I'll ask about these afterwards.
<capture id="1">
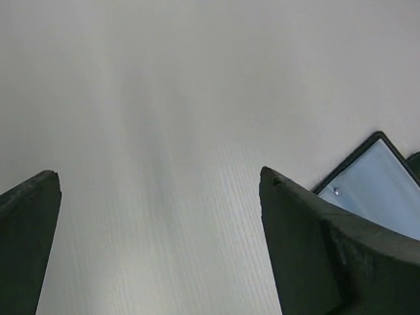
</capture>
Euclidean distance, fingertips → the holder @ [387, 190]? About 0.308 metres
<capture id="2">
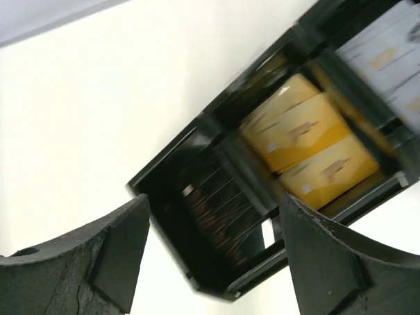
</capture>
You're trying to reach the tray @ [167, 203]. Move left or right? Left
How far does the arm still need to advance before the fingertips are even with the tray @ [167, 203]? About 0.095 metres
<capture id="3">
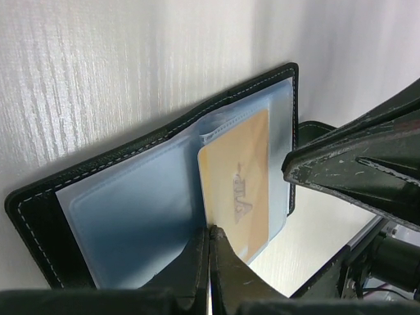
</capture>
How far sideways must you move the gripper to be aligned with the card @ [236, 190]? Right: 0.013 metres
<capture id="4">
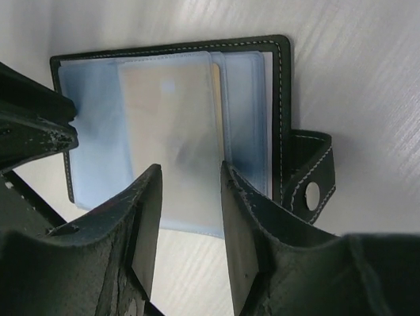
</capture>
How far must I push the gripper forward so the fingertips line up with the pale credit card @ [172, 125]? About 0.021 metres
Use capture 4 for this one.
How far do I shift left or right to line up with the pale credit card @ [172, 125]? Left: 0.010 metres
